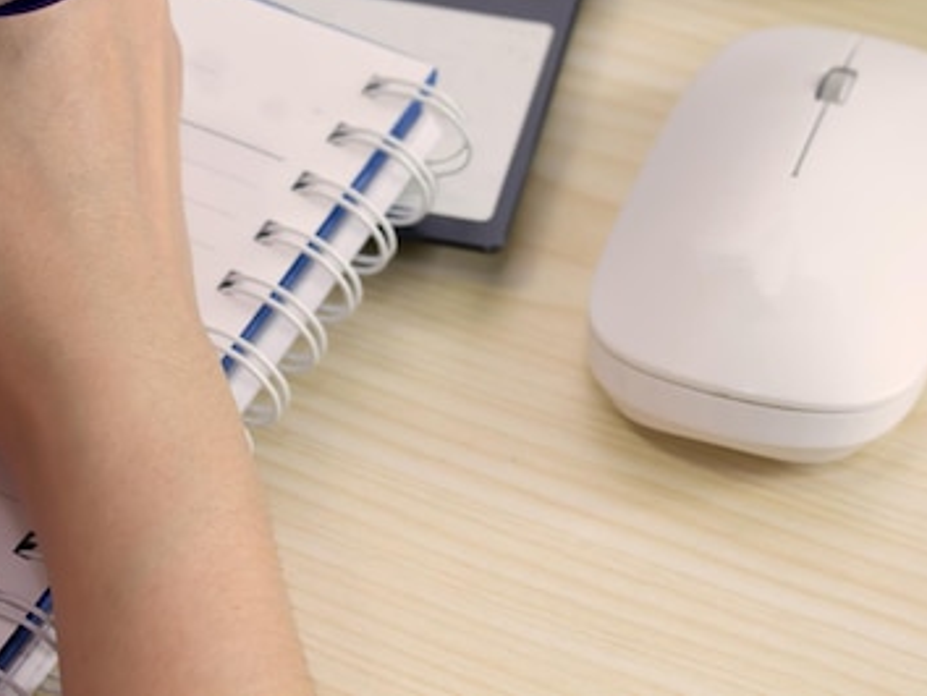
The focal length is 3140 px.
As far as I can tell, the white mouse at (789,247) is 651 mm from the camera.
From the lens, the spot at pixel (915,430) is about 661 mm away.
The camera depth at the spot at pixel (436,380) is 677 mm.
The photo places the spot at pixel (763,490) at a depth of 653 mm.
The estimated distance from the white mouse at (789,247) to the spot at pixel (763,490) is 51 mm.
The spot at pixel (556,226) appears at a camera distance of 705 mm.
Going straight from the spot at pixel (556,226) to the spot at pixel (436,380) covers 51 mm.
